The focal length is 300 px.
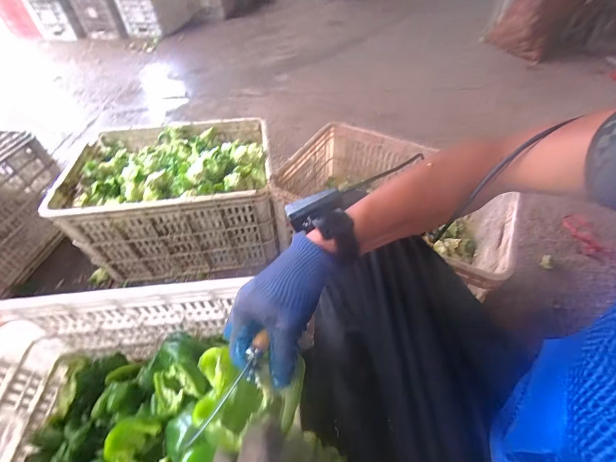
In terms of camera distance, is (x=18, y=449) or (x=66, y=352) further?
(x=66, y=352)

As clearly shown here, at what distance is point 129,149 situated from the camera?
882 millimetres

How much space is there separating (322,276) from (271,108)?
120.9cm

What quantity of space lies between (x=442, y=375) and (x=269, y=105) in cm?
125.5

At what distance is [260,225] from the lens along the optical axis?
74.4 cm

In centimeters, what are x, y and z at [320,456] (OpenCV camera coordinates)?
(1.2, 22.1, 29.0)

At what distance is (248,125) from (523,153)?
0.725 meters

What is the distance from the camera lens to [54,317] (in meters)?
0.513

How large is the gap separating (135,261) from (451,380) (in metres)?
0.757

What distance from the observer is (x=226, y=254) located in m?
0.815

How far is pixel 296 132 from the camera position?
1.147 m

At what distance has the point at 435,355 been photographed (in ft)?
1.230

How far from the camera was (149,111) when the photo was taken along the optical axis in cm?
146.7

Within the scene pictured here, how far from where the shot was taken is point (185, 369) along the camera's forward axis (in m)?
0.486

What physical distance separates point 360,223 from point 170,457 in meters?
0.450

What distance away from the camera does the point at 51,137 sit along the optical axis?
1427 mm

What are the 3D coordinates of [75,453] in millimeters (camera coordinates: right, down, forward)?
(-388, 371, 492)

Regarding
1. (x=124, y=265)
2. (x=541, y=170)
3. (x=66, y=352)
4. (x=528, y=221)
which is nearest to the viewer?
(x=541, y=170)

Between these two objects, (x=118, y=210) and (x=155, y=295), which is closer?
(x=155, y=295)

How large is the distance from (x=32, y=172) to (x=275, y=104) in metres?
0.892

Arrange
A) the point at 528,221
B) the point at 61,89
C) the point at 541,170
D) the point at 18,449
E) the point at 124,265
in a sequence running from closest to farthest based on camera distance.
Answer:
1. the point at 541,170
2. the point at 528,221
3. the point at 18,449
4. the point at 124,265
5. the point at 61,89

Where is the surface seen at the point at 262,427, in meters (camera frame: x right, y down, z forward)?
(-0.041, 0.179, 0.270)

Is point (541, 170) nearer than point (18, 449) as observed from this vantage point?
Yes
